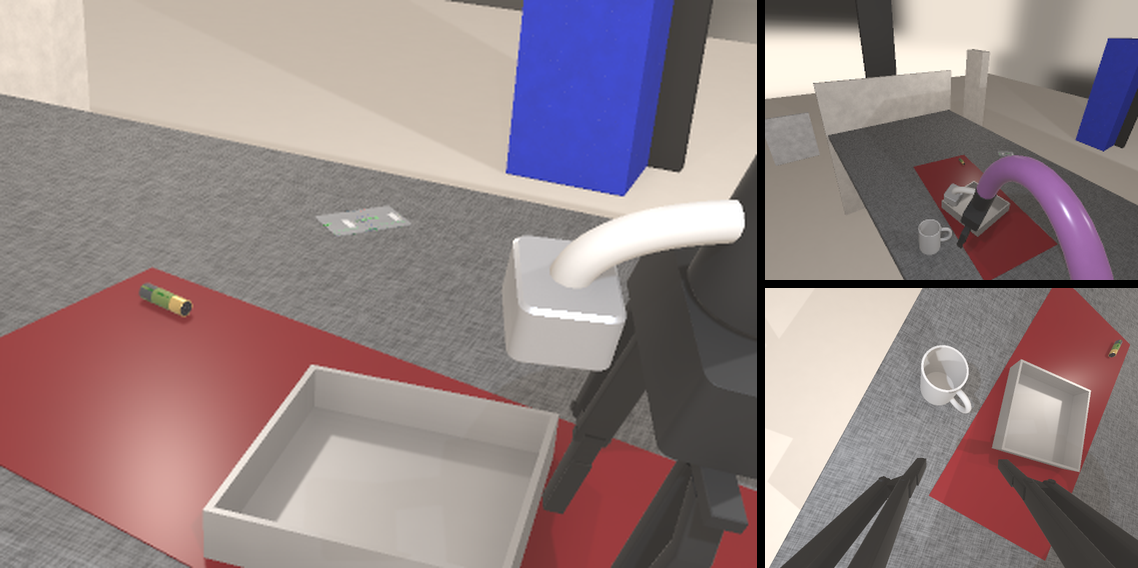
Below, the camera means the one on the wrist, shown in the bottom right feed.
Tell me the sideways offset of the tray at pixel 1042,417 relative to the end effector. 19.1 cm to the right.
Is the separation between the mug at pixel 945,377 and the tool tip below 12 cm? No.
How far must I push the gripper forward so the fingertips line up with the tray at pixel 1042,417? 18.3 cm.
